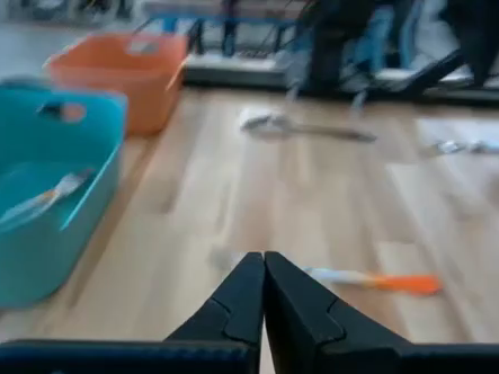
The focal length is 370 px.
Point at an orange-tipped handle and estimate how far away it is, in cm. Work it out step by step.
Position in the image: (422, 285)
Edge pixels: (370, 285), (439, 285)
Span in the image = 439 - 370 = 69 px
Real span ≈ 5.5 cm
Distance = focal length × real span / span in the image = 370 × 5.5 / 69 = 29.5 cm
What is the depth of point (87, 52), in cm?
51.2
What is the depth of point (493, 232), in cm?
33.0
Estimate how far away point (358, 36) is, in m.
0.538
